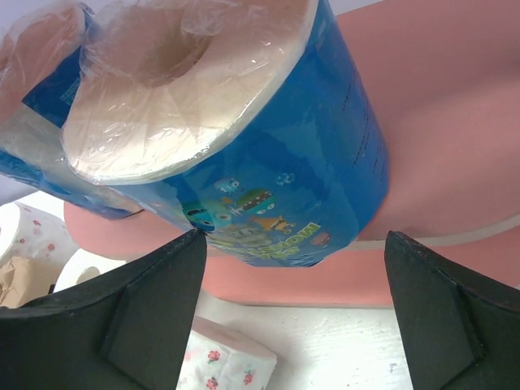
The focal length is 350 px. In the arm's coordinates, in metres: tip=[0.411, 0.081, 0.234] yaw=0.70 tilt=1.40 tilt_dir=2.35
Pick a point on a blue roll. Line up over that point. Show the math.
Blue roll: pixel (279, 186)
Going straight down, the gripper lands at: (294, 237)
Gap right in the image: about 0.010 m (measured in the arm's xy plane; from this camera angle, the point appears left of the landing spot)
Gap up in the image: about 0.004 m
Image right, in the arm's axes = (cos(yaw), sin(yaw)) = (cos(0.70), sin(0.70)) = (0.765, 0.644)
Image up, in the arm's axes = (-sin(yaw), cos(yaw)) = (-0.644, 0.765)
Move = gap right * image right + gap up * image up = 0.010 * (0.765, 0.644) + 0.004 * (-0.644, 0.765) = (0.005, 0.010) m
New position = tip + move = (0.411, 0.081) + (0.005, 0.010) = (0.416, 0.091) m
Length of the move = sqrt(0.005^2 + 0.010^2) = 0.011 m
Lined up to begin with (within 0.02 m)? 0.011 < 0.02, so yes
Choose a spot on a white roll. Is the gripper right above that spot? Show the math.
White roll: pixel (85, 266)
Going straight down, the gripper lands at: (294, 237)
Gap right in the image: about -0.306 m
Gap up in the image: about 0.063 m (measured in the arm's xy plane; from this camera angle, the point appears below the landing spot)
Image right, in the arm's axes = (cos(yaw), sin(yaw)) = (cos(0.70), sin(0.70)) = (0.765, 0.644)
Image up, in the arm's axes = (-sin(yaw), cos(yaw)) = (-0.644, 0.765)
Move = gap right * image right + gap up * image up = -0.306 * (0.765, 0.644) + 0.063 * (-0.644, 0.765) = (-0.275, -0.149) m
New position = tip + move = (0.411, 0.081) + (-0.275, -0.149) = (0.136, -0.068) m
Length of the move = sqrt((-0.275)^2 + (-0.149)^2) = 0.313 m
Lined up (within 0.02 m)? 0.313 >= 0.02, so no
